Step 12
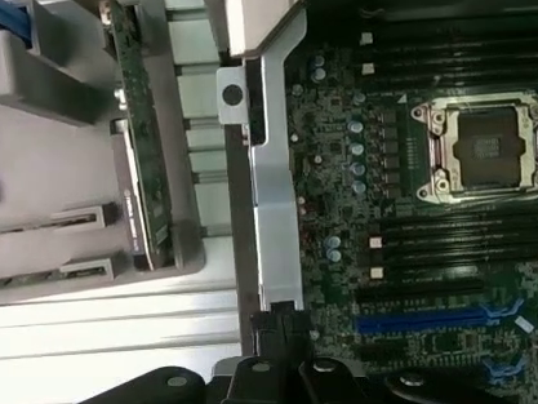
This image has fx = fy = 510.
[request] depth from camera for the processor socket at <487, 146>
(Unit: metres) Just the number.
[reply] 0.358
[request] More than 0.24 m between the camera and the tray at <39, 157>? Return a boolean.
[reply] True
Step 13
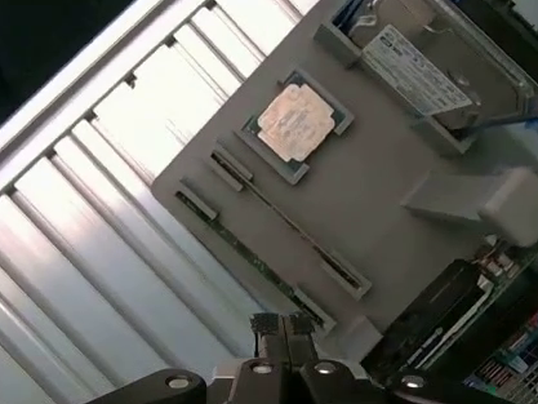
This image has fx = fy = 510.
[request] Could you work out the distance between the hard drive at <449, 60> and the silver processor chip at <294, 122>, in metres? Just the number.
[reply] 0.121
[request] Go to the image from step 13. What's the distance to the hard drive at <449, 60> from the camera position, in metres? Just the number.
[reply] 0.248
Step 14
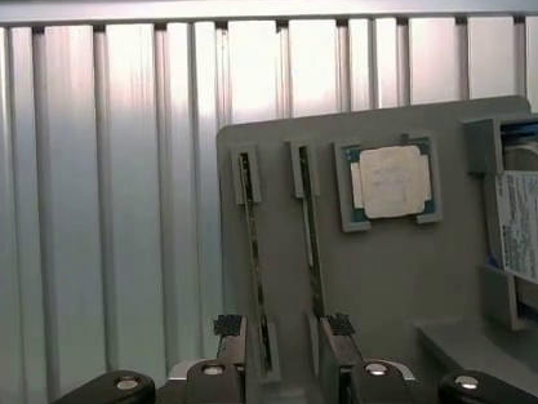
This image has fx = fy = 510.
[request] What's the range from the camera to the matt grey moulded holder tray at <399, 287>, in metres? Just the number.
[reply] 0.332
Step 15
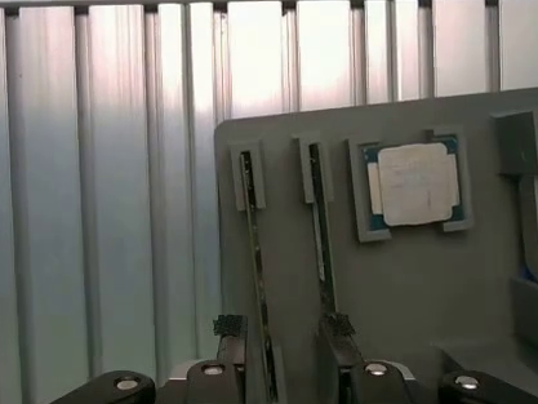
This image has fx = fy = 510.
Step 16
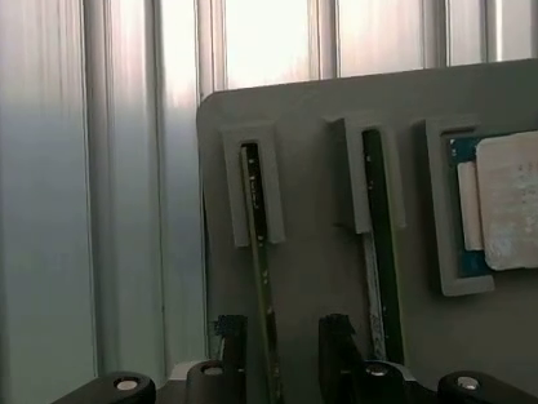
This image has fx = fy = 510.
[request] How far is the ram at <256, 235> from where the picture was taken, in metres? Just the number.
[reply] 0.150
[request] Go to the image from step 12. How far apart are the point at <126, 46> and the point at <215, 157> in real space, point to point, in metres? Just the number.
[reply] 0.105
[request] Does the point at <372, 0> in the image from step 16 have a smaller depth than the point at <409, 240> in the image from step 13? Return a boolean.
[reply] True
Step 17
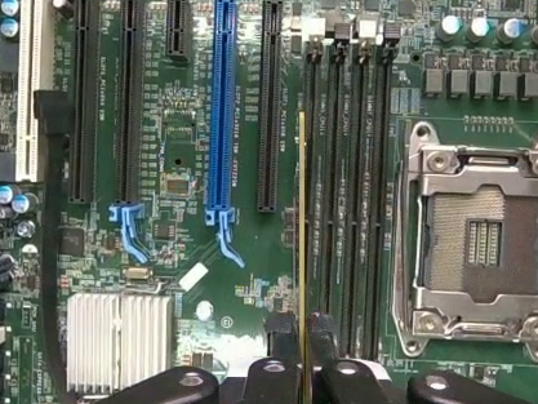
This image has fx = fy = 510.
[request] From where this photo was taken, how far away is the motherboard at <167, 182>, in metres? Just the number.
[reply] 0.227
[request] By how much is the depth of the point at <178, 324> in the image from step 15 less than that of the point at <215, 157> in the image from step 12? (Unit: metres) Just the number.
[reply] 0.076
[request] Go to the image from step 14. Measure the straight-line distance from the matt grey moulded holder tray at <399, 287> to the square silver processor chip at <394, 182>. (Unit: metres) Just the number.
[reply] 0.069
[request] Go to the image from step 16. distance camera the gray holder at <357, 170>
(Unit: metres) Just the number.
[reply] 0.151
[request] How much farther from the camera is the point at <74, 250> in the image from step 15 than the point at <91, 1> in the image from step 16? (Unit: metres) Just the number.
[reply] 0.115
